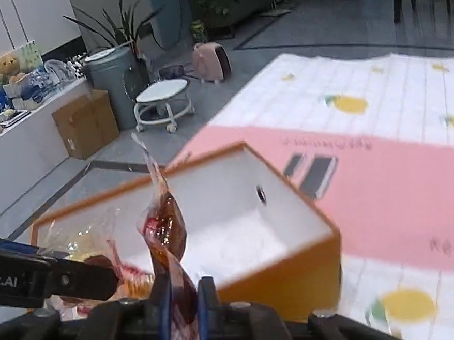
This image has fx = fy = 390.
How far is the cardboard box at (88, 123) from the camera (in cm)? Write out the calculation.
Physical size ≈ 27.9 cm
Edge pixels: (62, 138), (112, 112)
Size in the image = √((112 − 62)² + (138 − 112)²) = 56 px
Depth = focal length × physical size ÷ size in the image = 390 × 27.9 ÷ 56 = 194.3 cm
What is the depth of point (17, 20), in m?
1.778
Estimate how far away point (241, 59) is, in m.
2.534
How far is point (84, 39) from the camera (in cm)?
218.0
